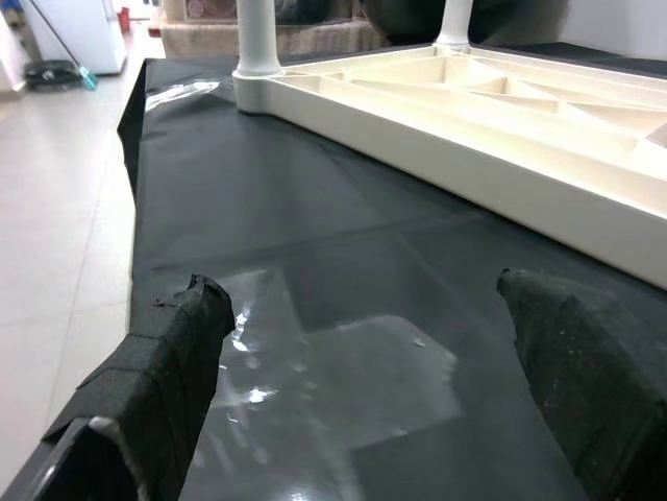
- pixel (155,442) camera depth: 0.07 metres
- 3D dist pixel (262,264) to pixel (155,442): 0.16 metres
- farther one between pixel (93,380) and pixel (230,176): pixel (230,176)
